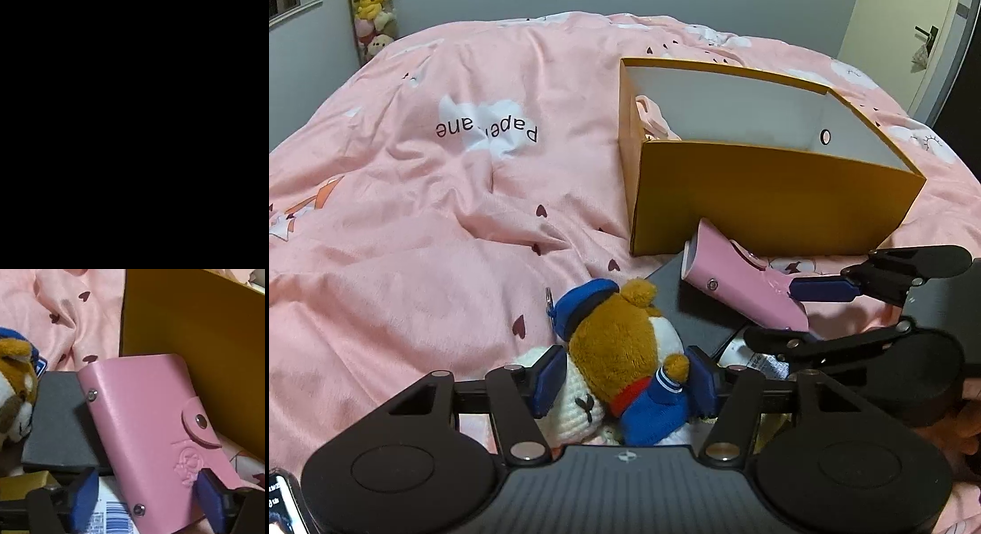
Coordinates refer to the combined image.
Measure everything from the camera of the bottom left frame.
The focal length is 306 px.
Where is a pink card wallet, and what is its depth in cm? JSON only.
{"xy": [154, 428], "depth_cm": 17.0}
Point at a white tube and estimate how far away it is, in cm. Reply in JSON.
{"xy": [109, 523], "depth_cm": 14.8}
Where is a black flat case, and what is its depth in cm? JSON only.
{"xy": [61, 428], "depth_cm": 18.1}
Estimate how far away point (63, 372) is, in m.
0.20
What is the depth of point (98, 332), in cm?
26.6
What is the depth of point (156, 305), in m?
0.19
